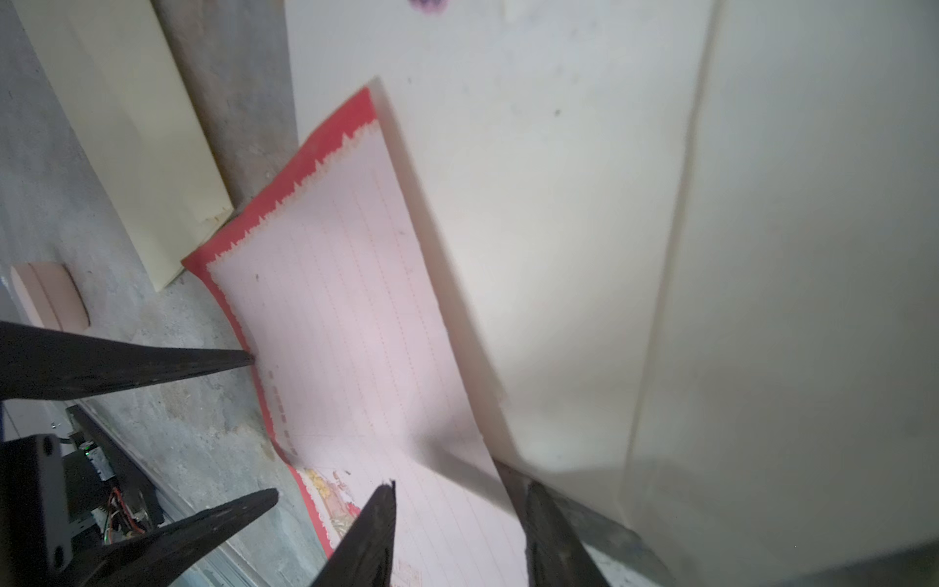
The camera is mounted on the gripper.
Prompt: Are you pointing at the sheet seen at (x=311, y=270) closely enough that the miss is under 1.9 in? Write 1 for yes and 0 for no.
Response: 0

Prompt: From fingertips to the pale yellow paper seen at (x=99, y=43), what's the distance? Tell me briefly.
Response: That's about 8.3 in.

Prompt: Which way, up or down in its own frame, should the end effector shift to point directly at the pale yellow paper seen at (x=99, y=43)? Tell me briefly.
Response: Move up.

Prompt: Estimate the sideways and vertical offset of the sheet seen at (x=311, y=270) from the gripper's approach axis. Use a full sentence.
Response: It's 1.9 in left and 1.9 in up in the gripper's frame.

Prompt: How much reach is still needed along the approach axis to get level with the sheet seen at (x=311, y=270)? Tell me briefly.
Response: Approx. 1.9 in.

